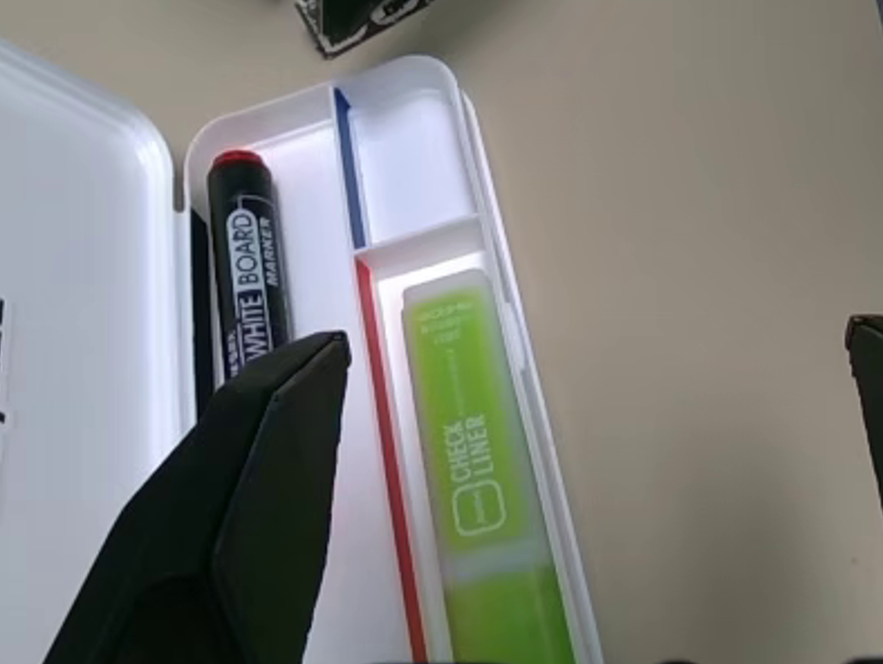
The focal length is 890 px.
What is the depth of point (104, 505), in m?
0.211
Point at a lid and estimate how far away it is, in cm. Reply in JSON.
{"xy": [3, 297], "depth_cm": 20.4}
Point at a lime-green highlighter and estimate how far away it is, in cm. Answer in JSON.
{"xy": [496, 561], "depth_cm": 20.1}
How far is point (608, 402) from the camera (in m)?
0.222
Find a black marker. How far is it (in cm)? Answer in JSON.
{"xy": [243, 187], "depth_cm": 25.1}
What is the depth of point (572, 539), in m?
0.207
